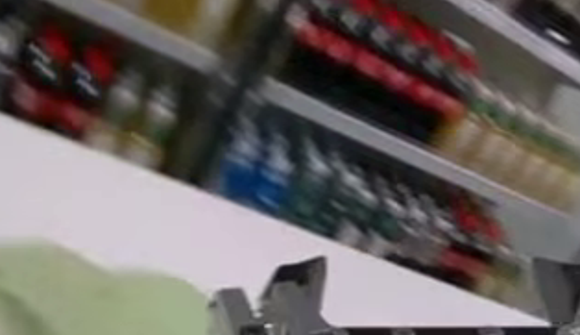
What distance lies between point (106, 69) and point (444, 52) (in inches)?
27.50

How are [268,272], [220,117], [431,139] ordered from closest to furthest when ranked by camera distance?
[268,272]
[220,117]
[431,139]

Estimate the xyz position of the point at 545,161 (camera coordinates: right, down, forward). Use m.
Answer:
(0.636, -0.011, 1.433)

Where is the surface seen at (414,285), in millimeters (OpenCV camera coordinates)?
(117, 110, 562)

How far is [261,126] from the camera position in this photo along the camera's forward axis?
57.68 inches

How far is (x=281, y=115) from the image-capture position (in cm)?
151.6

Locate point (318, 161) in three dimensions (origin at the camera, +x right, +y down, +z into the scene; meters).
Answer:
(0.069, -0.013, 1.387)

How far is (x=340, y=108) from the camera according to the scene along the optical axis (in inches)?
50.76

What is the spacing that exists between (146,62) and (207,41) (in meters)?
0.238

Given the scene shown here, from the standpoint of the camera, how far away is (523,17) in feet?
4.368

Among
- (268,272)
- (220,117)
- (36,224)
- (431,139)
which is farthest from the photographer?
(431,139)

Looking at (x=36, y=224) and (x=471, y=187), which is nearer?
(x=36, y=224)

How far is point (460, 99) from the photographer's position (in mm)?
1353

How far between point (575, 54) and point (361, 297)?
1.151 m

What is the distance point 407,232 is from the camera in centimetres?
142.5

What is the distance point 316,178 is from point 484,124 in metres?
0.414

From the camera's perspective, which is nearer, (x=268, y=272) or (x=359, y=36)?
(x=268, y=272)

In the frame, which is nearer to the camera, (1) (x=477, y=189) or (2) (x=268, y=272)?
(2) (x=268, y=272)

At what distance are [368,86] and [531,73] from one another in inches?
26.91

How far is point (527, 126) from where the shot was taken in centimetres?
139.1

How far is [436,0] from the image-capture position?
4.921ft

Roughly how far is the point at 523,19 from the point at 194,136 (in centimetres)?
78.7

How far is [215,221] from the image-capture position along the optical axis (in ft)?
1.643
